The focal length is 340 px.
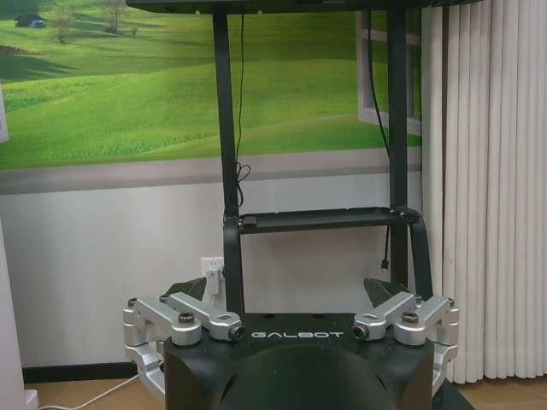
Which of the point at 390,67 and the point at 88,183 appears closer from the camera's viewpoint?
the point at 390,67

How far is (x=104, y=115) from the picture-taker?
43.72 inches

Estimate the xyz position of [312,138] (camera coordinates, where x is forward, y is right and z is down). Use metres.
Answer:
(1.131, 0.145, -0.233)

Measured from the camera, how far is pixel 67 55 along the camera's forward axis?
3.562ft

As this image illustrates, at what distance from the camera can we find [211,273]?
1.140 metres

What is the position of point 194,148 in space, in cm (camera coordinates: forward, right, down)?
(112.8, -25.3, -20.1)

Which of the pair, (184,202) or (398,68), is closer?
(398,68)

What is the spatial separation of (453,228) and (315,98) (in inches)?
23.65

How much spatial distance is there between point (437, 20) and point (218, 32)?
640 millimetres

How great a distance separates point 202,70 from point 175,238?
57.5 cm

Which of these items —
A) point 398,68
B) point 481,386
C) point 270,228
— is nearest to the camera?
point 270,228

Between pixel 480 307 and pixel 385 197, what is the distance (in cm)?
45.5

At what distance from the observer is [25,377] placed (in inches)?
47.44

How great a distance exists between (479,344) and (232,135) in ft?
3.347

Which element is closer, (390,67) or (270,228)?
(270,228)

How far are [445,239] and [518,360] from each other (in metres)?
0.465

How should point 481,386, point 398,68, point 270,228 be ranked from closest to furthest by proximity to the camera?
point 270,228 < point 398,68 < point 481,386

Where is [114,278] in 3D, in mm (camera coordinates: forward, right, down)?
(1180, -550, 253)

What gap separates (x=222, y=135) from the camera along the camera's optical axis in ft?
3.239

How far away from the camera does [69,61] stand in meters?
1.088

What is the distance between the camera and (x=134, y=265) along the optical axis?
46.26 inches

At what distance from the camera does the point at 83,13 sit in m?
1.071

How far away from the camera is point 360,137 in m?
1.133
